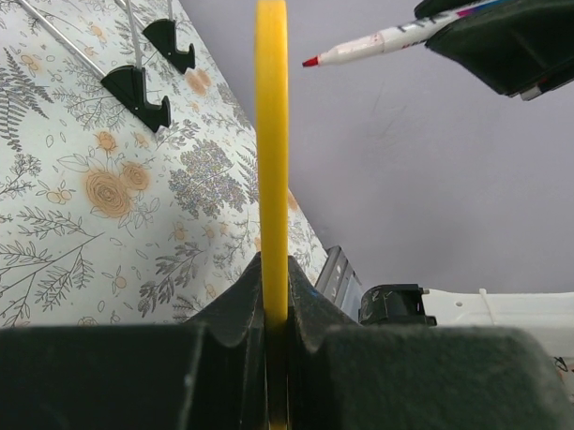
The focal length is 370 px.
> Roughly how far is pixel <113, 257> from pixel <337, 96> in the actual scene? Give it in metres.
0.472 m.
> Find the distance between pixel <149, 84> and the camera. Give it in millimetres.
424 mm.
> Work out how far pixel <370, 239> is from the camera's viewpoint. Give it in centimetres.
70.5 cm.
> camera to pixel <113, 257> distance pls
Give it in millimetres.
279 mm.
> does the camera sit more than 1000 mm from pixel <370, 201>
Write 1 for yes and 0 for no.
0
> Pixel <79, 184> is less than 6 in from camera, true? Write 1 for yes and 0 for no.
0
